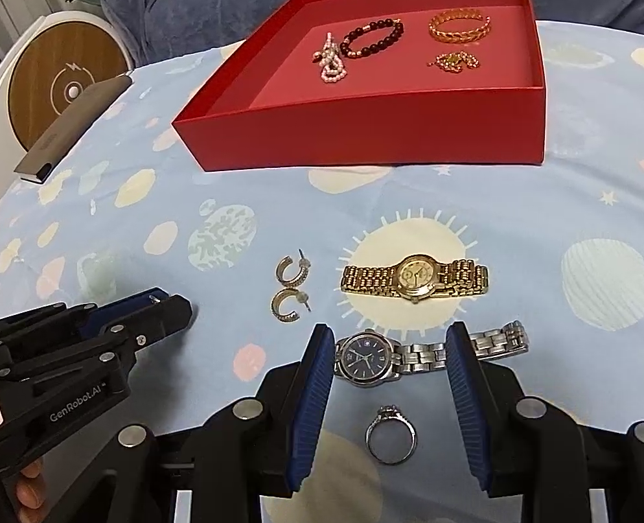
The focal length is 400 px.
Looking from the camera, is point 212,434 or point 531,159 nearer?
point 212,434

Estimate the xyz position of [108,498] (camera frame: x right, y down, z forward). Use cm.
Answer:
(-4.3, 4.6, 5.9)

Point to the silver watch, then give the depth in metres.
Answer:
(389, 356), 0.163 metres

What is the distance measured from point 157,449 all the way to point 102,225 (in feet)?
0.95

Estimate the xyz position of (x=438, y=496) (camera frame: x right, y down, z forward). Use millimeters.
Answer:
(39, 89, 125)

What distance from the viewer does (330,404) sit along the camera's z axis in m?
0.16

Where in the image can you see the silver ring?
[392,434]

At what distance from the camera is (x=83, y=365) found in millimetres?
135

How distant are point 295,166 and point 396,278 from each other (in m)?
0.11

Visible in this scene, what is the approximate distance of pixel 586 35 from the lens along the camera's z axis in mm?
241

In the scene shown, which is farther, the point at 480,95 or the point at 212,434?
the point at 480,95

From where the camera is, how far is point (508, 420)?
73 millimetres

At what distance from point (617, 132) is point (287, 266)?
0.690ft

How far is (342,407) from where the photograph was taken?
159 millimetres

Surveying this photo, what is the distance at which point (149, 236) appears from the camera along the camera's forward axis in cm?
27.2

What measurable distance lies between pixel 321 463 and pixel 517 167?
0.578 ft

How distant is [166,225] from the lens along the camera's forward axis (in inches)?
10.70

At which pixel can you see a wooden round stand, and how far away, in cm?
(65, 87), 92.8 cm

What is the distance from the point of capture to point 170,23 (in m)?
0.96

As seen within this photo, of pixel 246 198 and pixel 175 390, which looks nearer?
pixel 175 390
